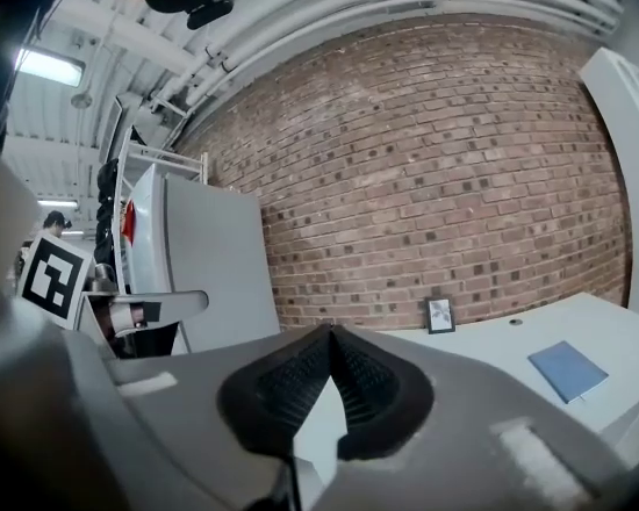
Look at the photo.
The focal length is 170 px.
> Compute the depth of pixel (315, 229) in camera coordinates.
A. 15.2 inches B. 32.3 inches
B
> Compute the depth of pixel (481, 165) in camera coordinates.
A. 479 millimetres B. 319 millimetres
A
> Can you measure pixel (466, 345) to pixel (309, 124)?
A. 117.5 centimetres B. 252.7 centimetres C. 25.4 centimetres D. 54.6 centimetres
A
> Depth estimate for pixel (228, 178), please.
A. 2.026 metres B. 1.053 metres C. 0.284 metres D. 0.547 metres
B
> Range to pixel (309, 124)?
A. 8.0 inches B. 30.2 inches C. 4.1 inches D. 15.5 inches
B
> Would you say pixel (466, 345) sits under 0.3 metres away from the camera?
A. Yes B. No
B
